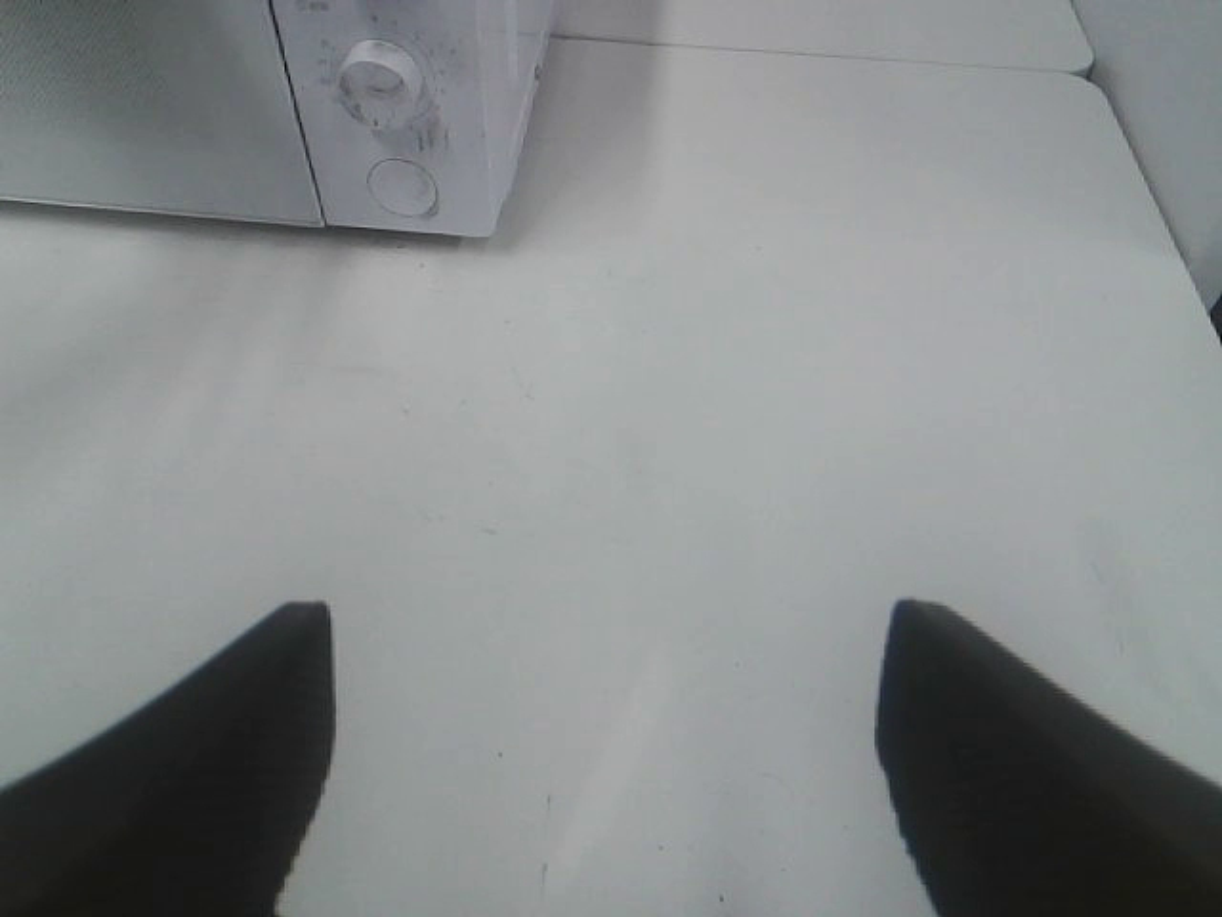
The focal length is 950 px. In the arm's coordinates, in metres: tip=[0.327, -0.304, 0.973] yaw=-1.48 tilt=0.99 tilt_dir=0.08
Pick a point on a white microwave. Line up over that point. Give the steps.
White microwave: pixel (231, 106)
Going straight down, the gripper lands: below the image
Error right in the image ≈ -0.175 m
Error up in the image ≈ 0.357 m
Image right, in the arm's axes = (cos(yaw), sin(yaw)) = (cos(-1.48), sin(-1.48)) = (0.091, -0.996)
Image up, in the arm's axes = (-sin(yaw), cos(yaw)) = (0.996, 0.091)
Move = error right × image right + error up × image up = -0.175 × (0.091, -0.996) + 0.357 × (0.996, 0.091) = (0.340, 0.207) m
Goal = tip + move = (0.327, -0.304) + (0.340, 0.207) = (0.667, -0.097) m
Distance to move = √(0.340² + 0.207²) = 0.398 m
Already lined up (within 0.02 m)? 0.398 ≥ 0.02, so no
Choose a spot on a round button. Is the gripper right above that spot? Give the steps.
Round button: pixel (398, 186)
Going straight down, the gripper lands: below the image
Error right in the image ≈ -0.099 m
Error up in the image ≈ 0.346 m
Image right, in the arm's axes = (cos(yaw), sin(yaw)) = (cos(-1.48), sin(-1.48)) = (0.091, -0.996)
Image up, in the arm's axes = (-sin(yaw), cos(yaw)) = (0.996, 0.091)
Move = error right × image right + error up × image up = -0.099 × (0.091, -0.996) + 0.346 × (0.996, 0.091) = (0.336, 0.130) m
Goal = tip + move = (0.327, -0.304) + (0.336, 0.130) = (0.663, -0.174) m
Distance to move = √(0.336² + 0.130²) = 0.360 m
Lined up (within 0.02 m)? 0.360 ≥ 0.02, so no
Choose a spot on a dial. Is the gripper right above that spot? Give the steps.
Dial: pixel (379, 79)
Going straight down, the gripper lands: below the image
Error right in the image ≈ -0.095 m
Error up in the image ≈ 0.334 m
Image right, in the arm's axes = (cos(yaw), sin(yaw)) = (cos(-1.48), sin(-1.48)) = (0.091, -0.996)
Image up, in the arm's axes = (-sin(yaw), cos(yaw)) = (0.996, 0.091)
Move = error right × image right + error up × image up = -0.095 × (0.091, -0.996) + 0.334 × (0.996, 0.091) = (0.324, 0.125) m
Goal = tip + move = (0.327, -0.304) + (0.324, 0.125) = (0.651, -0.179) m
Distance to move = √(0.324² + 0.125²) = 0.347 m
Lined up (within 0.02 m)? 0.347 ≥ 0.02, so no
